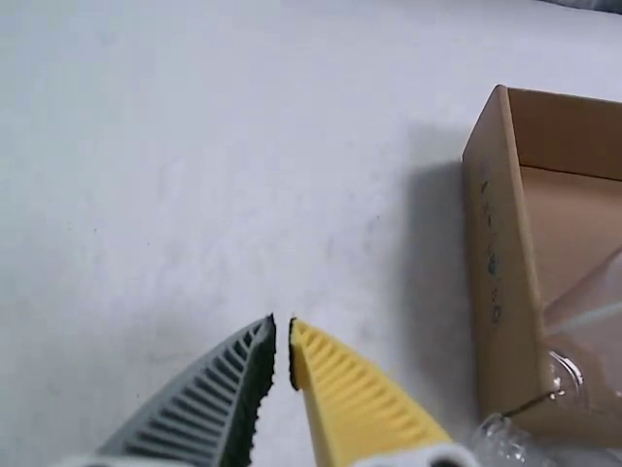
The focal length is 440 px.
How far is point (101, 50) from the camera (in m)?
0.295
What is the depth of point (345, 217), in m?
0.232
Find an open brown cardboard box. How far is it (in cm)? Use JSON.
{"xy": [498, 292], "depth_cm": 19.0}
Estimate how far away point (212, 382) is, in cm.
9.1
